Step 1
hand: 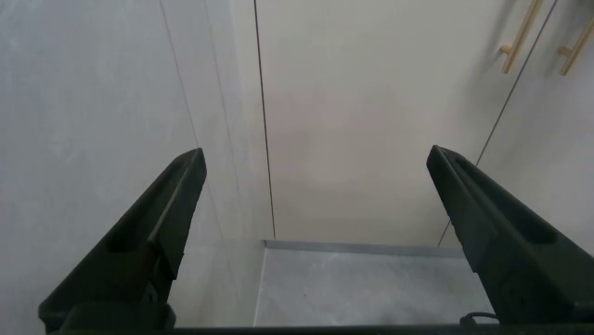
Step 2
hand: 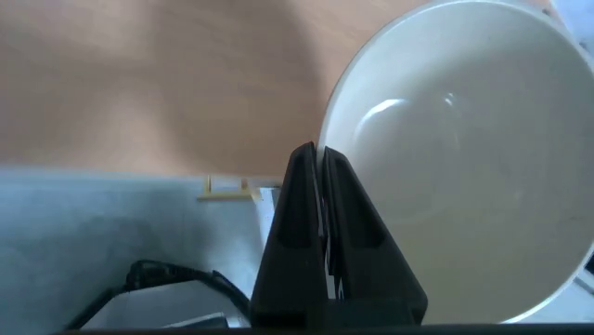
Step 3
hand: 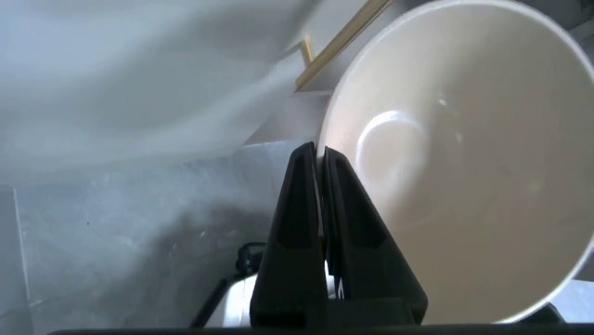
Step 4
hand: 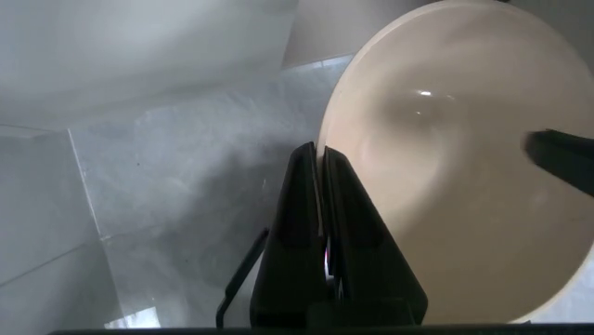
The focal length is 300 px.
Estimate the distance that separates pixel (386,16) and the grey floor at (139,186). 61.2 centimetres
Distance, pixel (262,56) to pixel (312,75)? 28.6 centimetres
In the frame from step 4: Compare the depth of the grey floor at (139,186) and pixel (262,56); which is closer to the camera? pixel (262,56)
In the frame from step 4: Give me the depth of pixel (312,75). 71.1 centimetres
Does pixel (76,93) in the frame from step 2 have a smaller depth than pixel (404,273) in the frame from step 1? yep
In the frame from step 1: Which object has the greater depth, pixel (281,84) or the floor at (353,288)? the floor at (353,288)
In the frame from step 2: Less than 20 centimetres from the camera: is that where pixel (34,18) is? yep
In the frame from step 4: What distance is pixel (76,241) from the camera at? 56.8 centimetres
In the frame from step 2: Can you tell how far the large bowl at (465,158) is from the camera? 19.3 centimetres
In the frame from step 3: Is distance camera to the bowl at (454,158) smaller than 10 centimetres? nope
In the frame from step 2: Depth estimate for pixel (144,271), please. 78.6 centimetres
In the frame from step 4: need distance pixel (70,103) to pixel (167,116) 24.0 centimetres
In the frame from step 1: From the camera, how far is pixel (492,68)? 46.8 centimetres
